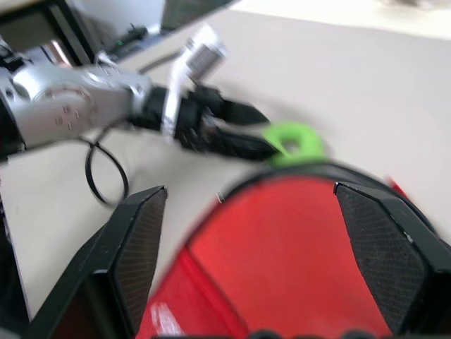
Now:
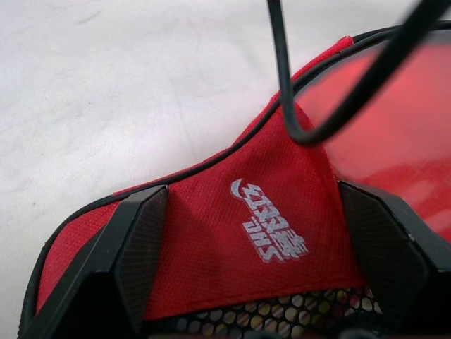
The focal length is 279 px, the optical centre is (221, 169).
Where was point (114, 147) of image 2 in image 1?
hidden
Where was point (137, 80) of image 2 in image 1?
hidden
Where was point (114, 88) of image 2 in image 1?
hidden
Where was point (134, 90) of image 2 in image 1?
hidden
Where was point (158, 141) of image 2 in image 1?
hidden
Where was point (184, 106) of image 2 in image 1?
hidden
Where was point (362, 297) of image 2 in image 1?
out of view
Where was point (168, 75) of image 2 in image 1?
hidden
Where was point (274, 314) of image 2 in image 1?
out of view
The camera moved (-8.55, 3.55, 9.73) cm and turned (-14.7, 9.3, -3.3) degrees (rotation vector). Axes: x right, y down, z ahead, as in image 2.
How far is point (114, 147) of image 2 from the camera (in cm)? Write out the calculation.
In image 1: hidden, so can't triangulate
Estimated depth: about 13.7 cm
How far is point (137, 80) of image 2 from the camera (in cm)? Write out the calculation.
In image 1: hidden, so can't triangulate
Estimated depth: about 16.5 cm
